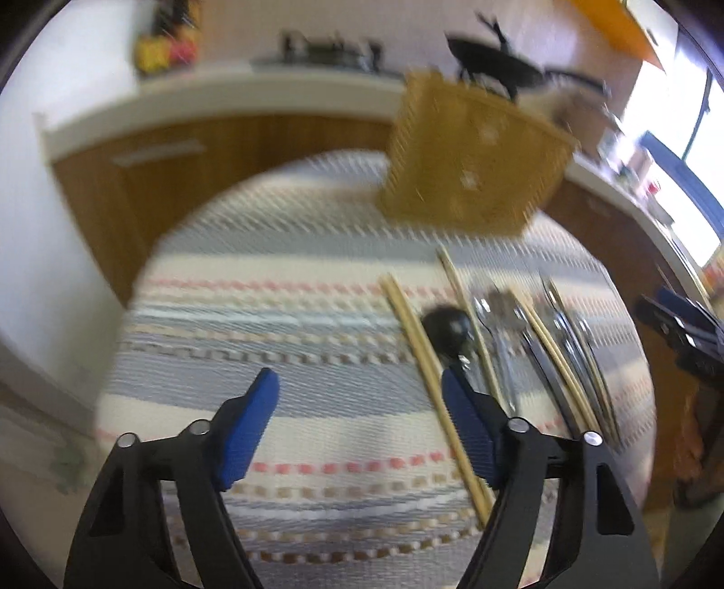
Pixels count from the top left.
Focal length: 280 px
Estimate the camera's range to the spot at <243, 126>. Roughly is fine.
The spot at <243, 126> sits about 282 mm away.
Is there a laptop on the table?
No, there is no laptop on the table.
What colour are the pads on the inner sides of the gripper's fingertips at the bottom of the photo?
Blue
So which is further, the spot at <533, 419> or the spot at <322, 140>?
It would be the spot at <322, 140>.
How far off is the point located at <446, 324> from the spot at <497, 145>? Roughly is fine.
About 166 mm.
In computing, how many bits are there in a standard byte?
There are eight bits in a standard byte.
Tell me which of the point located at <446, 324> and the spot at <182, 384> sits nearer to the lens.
The spot at <182, 384> is in front.
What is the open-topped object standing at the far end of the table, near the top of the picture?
A basket or bin
